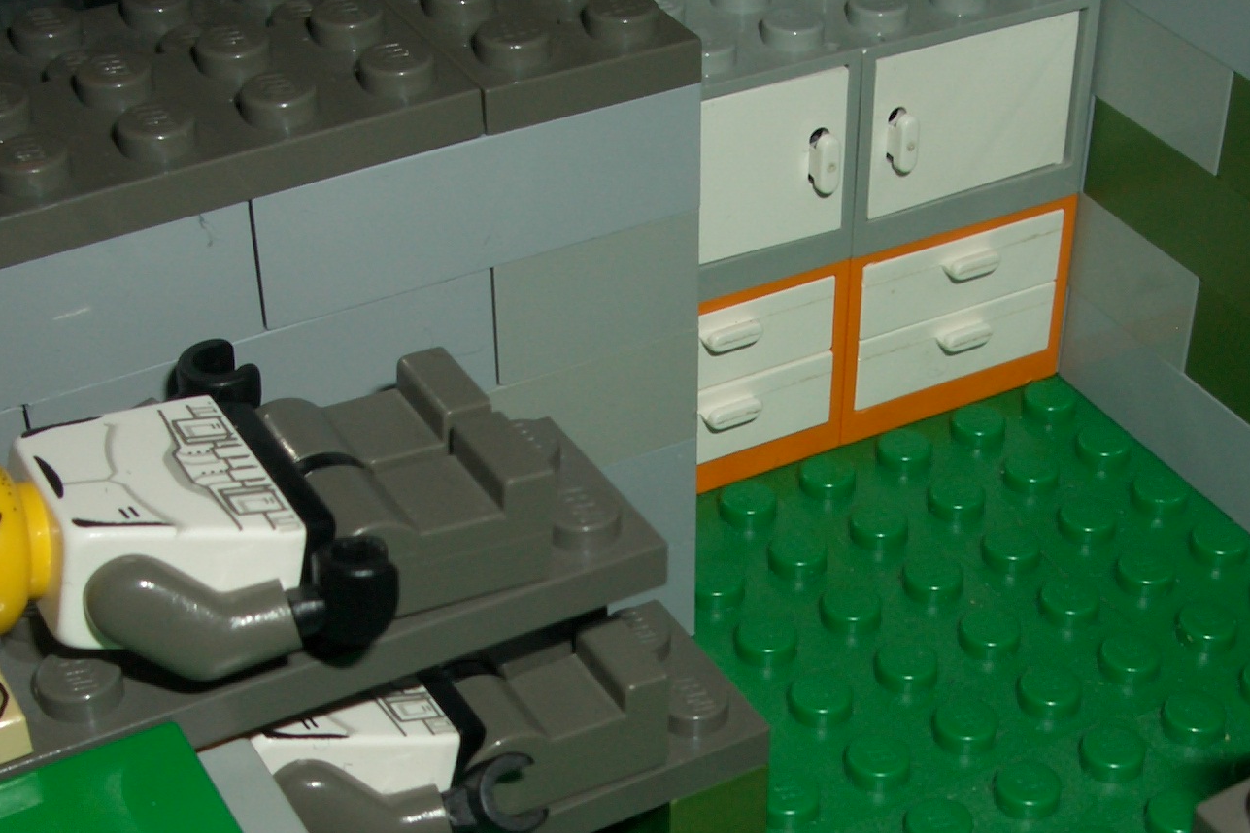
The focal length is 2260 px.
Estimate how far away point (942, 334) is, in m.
0.198
